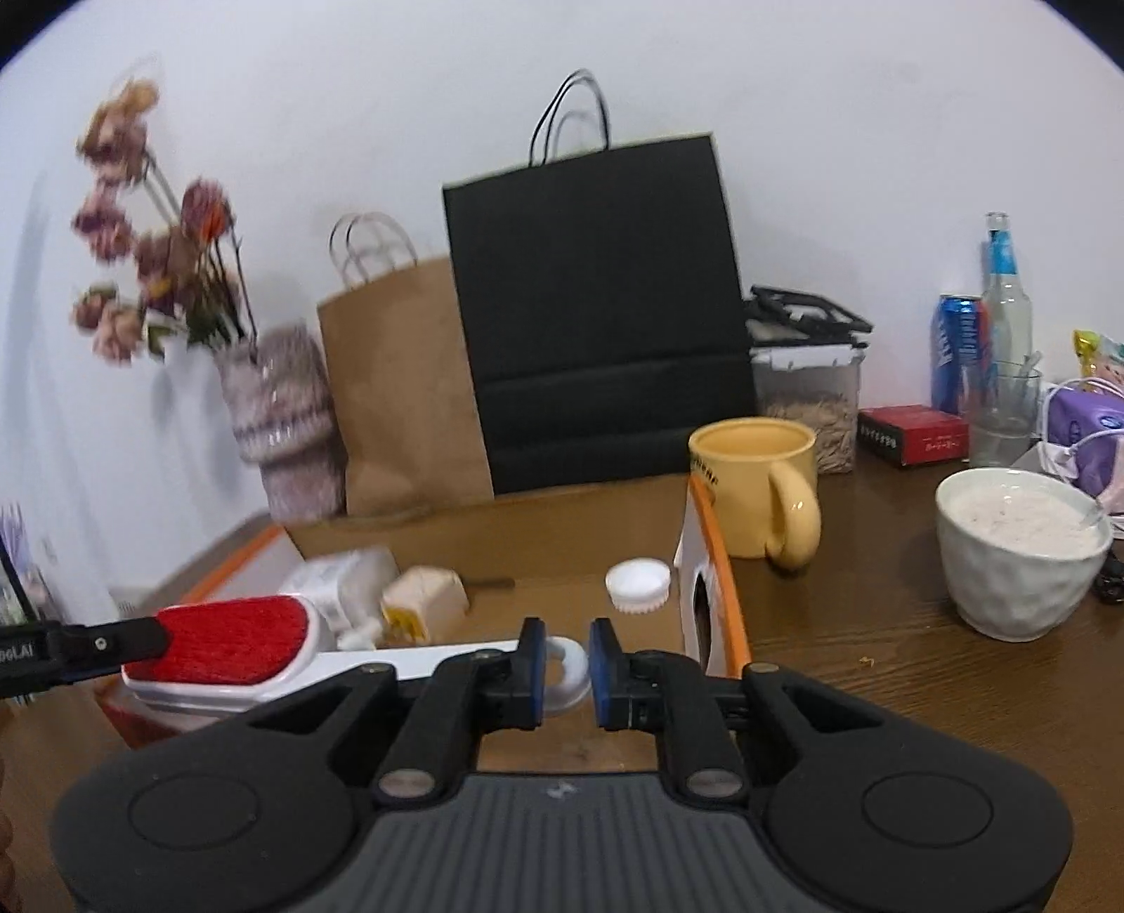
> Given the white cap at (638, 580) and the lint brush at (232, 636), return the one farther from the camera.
The white cap lies farther out.
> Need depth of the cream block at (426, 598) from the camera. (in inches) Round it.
About 13 in from the camera.
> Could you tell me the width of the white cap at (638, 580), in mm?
Probably around 41 mm.
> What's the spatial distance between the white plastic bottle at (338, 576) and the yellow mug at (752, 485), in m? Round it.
My estimate is 0.29 m.
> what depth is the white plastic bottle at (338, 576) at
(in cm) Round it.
The camera is 34 cm from the white plastic bottle at (338, 576).
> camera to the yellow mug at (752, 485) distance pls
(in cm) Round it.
The yellow mug at (752, 485) sits about 33 cm away.
